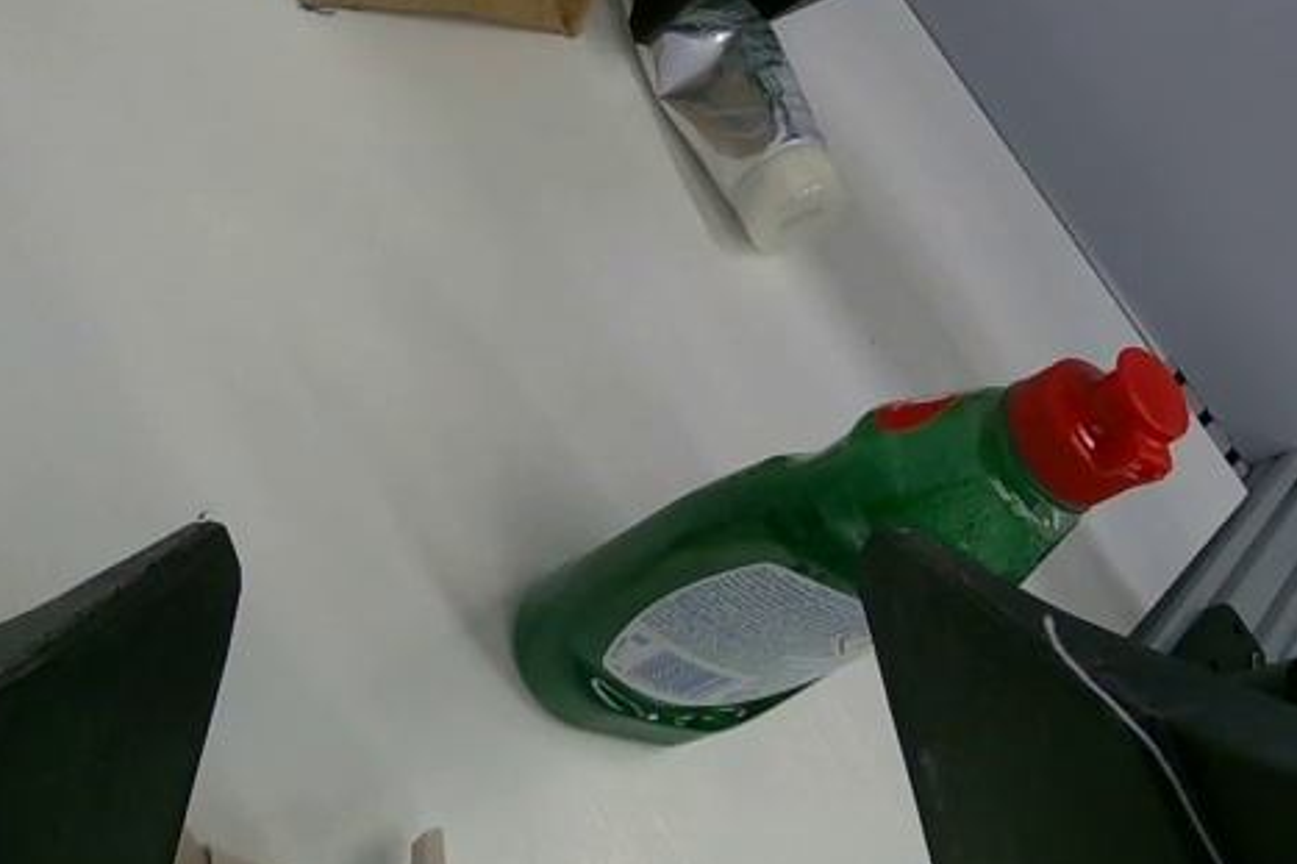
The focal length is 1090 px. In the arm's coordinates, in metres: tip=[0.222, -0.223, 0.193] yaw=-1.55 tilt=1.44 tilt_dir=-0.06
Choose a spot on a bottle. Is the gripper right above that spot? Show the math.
Bottle: pixel (715, 607)
Spot straight below the gripper: (220, 803)
Error right in the image: about 0.095 m
Error up in the image: about 0.042 m
Image right, in the arm's axes = (cos(yaw), sin(yaw)) = (cos(-1.55), sin(-1.55)) = (0.021, -1.000)
Image up, in the arm's axes = (-sin(yaw), cos(yaw)) = (1.000, 0.021)
Move = error right * image right + error up * image up = 0.095 * (0.021, -1.000) + 0.042 * (1.000, 0.021) = (0.044, -0.094) m
Goal = tip + move = (0.222, -0.223) + (0.044, -0.094) = (0.266, -0.317) m
Distance to move = sqrt(0.044^2 + (-0.094)^2) = 0.104 m
Lined up (within 0.02 m)? 0.104 >= 0.02, so no
